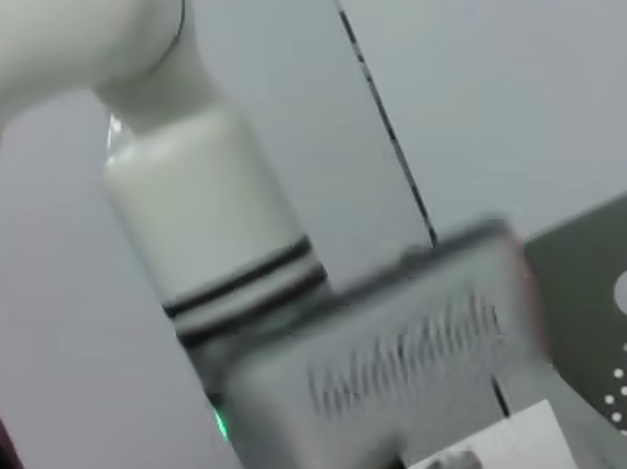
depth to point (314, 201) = 91.0 centimetres
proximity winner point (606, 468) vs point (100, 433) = point (606, 468)
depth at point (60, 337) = 90.2 centimetres
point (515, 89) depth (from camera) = 88.8 centimetres
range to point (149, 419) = 92.3 centimetres
